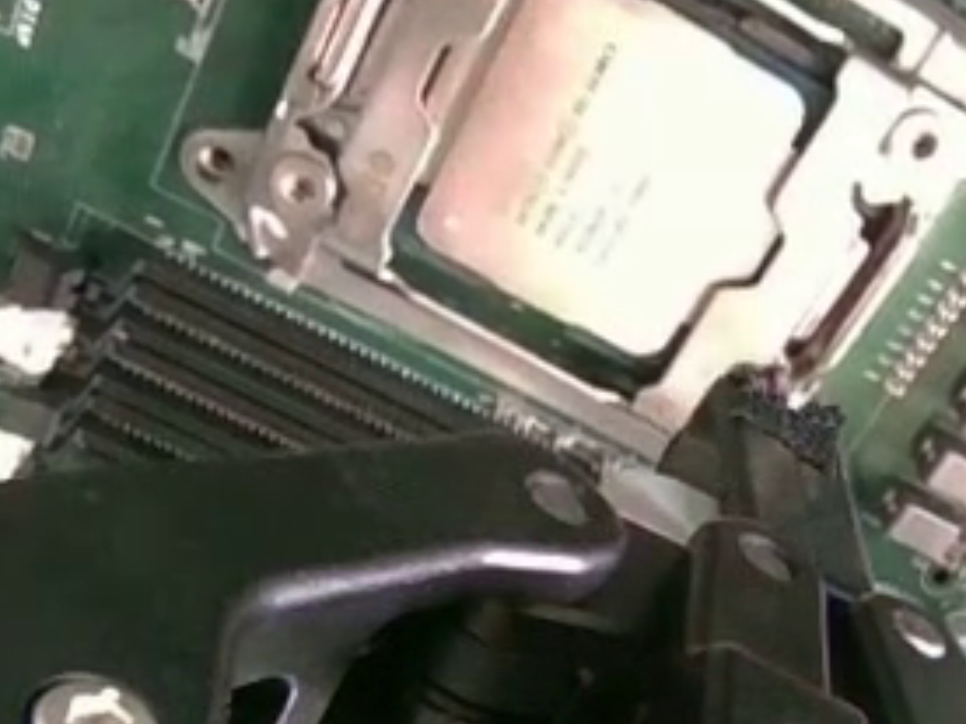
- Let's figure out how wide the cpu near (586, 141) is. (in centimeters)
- approx. 4.4 centimeters
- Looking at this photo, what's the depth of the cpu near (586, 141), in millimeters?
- approx. 181 millimeters
